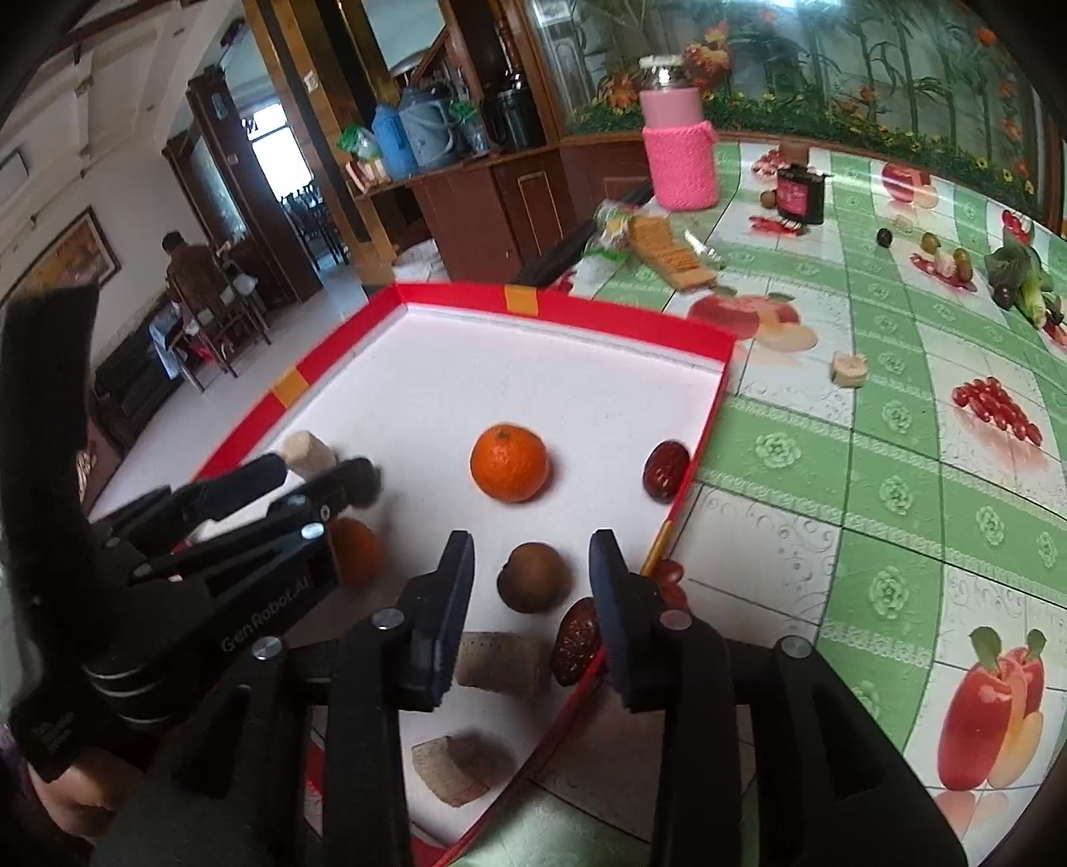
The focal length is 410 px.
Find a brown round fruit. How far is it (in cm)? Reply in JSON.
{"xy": [535, 577], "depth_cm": 13.4}
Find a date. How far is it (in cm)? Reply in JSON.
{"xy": [577, 641], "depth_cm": 12.1}
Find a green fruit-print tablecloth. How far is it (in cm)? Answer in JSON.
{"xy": [867, 501], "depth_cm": 13.4}
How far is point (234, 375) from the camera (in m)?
2.439
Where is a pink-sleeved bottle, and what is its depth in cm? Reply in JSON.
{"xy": [681, 159], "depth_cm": 33.7}
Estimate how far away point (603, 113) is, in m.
1.011
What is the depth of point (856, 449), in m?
0.152
